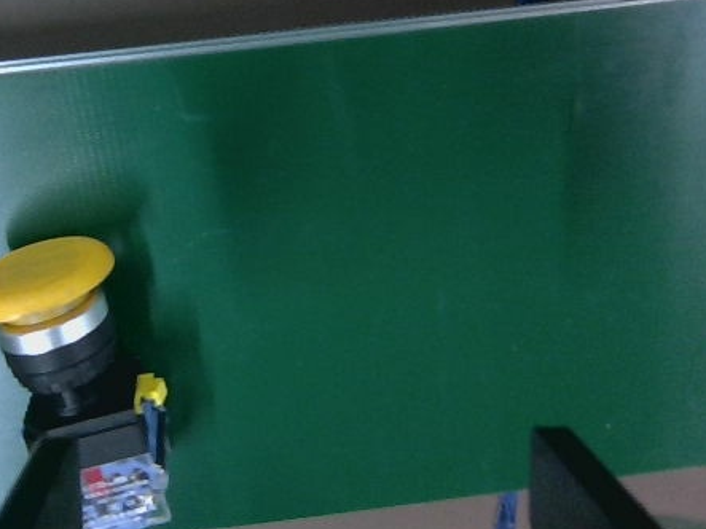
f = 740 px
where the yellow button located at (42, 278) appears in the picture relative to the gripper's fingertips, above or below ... above
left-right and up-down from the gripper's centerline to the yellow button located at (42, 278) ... 0.063 metres left; 0.031 metres up
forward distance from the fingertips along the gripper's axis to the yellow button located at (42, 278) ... 0.028 metres
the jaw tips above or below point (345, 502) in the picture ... above
